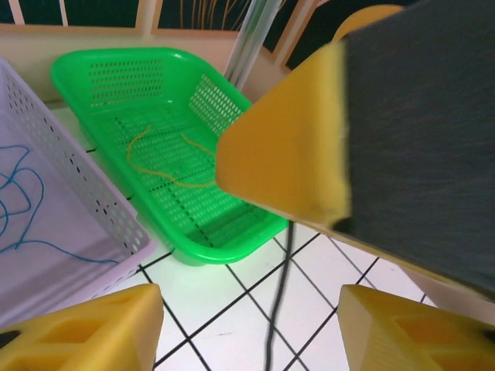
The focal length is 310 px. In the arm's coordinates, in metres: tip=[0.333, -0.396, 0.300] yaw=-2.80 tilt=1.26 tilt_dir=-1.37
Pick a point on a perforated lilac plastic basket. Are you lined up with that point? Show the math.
Perforated lilac plastic basket: pixel (85, 216)
Going straight down, the gripper lands at: (250, 298)
Error right in the picture ≈ -0.103 m
Error up in the picture ≈ 0.199 m
Picture right, in the arm's axes = (cos(yaw), sin(yaw)) = (cos(-2.80), sin(-2.80)) = (-0.942, -0.335)
Picture up, in the arm's axes = (-sin(yaw), cos(yaw)) = (0.335, -0.942)
Move = error right · picture right + error up · picture up = -0.103 · (-0.942, -0.335) + 0.199 · (0.335, -0.942) = (0.164, -0.153) m
Target = tip + move = (0.333, -0.396) + (0.164, -0.153) = (0.497, -0.549) m
Distance to move = √(0.164² + (-0.153)²) = 0.224 m
Lined up (within 0.02 m)? 0.224 ≥ 0.02, so no
